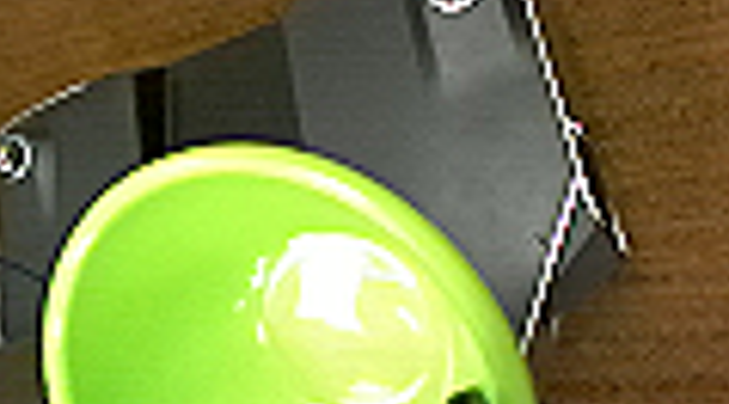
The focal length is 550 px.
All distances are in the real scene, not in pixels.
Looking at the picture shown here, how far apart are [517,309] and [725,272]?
1.157 feet

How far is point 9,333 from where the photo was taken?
658 mm

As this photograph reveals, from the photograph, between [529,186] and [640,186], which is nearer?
[529,186]

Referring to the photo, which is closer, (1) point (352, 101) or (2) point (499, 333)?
(2) point (499, 333)

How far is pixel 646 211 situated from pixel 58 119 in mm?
693

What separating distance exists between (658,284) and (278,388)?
0.60 metres

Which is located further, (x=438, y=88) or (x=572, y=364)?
(x=572, y=364)

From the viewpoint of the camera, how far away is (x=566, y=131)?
16.26 inches

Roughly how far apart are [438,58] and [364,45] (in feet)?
0.24

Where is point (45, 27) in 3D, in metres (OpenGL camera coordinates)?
(-0.576, 0.320, -1.047)

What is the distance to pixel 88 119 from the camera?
64.3 cm

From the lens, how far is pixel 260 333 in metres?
0.18

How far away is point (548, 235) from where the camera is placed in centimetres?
41.2

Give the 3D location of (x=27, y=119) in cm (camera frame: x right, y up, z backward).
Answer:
(-39.4, 9.9, -68.6)

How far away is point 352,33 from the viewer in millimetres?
500

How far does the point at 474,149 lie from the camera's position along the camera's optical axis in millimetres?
446

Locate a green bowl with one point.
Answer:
(284, 327)

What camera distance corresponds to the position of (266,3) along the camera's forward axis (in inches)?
33.46
